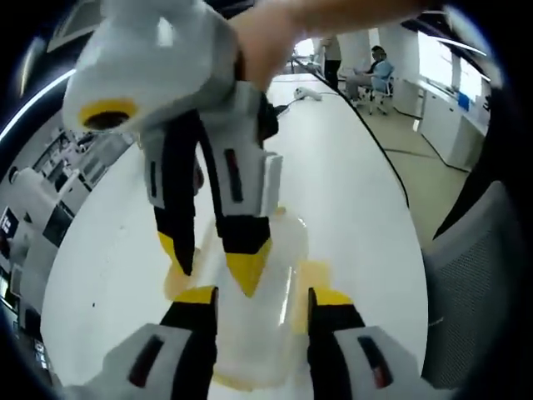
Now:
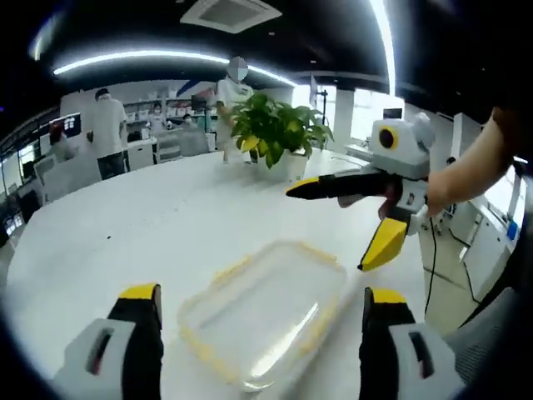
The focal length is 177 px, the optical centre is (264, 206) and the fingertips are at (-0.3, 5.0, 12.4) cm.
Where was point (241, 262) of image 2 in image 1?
[198, 255]
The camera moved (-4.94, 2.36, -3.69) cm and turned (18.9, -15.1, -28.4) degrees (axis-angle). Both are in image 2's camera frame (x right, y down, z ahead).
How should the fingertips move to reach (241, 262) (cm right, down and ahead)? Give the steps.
Match in image 1: (198, 255)
Lens distortion: too large to triangulate
Depth ≈ 28.2 cm
Right of the camera ≈ -3.8 cm
Down from the camera ≈ 9.3 cm
Offset = (right, down, depth) - fingertips = (-3.8, 9.3, 28.2) - (-0.3, 5.0, 12.4) = (-3.5, 4.3, 15.8) cm
Would the fingertips close on that exact spot? no
